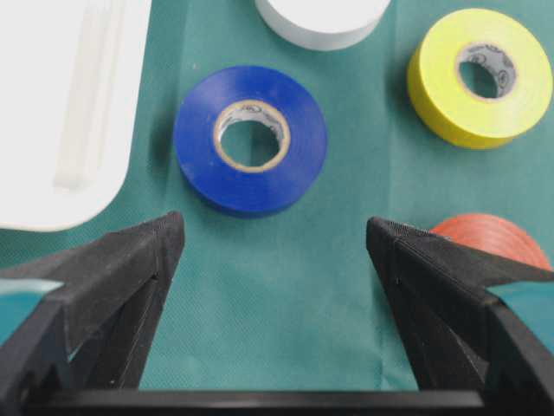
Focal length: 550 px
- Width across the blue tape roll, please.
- Roughly 2.9 inches
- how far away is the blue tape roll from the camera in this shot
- Roughly 10.6 inches
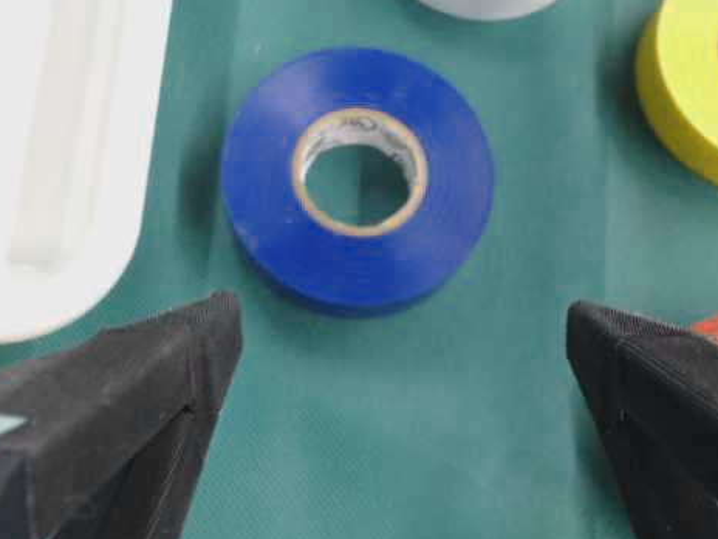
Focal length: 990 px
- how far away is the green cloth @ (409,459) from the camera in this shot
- Roughly 10.5 inches
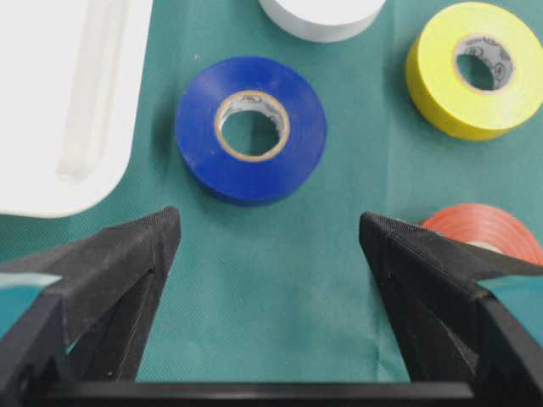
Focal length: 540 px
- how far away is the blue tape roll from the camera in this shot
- Roughly 10.6 inches
